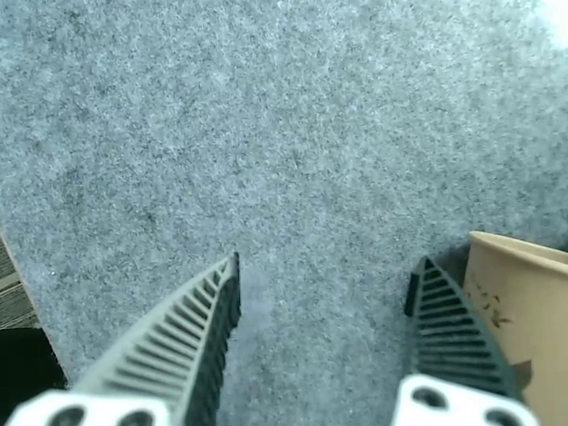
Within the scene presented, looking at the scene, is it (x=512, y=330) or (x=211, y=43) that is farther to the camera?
(x=211, y=43)

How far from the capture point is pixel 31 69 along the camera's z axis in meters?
0.18

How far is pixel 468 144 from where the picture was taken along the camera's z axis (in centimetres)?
18.9

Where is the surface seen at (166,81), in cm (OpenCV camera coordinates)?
(-5.4, -6.0, 18.8)

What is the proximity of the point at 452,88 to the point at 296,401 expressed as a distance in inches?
6.42

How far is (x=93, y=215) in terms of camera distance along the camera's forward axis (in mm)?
193

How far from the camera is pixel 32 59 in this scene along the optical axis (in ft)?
0.61

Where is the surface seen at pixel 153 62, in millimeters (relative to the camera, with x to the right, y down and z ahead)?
(-60, -69, 187)

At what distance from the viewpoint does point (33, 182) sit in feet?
0.63

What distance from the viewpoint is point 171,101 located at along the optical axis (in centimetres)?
18.8

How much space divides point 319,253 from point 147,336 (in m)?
0.11

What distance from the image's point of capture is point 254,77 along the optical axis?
0.19 metres

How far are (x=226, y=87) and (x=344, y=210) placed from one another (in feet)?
0.26

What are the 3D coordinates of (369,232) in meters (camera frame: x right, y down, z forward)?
(0.040, 0.009, 0.193)

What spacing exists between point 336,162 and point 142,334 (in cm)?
12.3

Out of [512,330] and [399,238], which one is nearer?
[512,330]

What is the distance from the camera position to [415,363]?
89 millimetres

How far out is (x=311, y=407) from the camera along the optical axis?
201 mm

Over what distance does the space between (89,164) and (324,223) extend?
4.46 inches

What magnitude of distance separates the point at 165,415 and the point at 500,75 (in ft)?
0.62
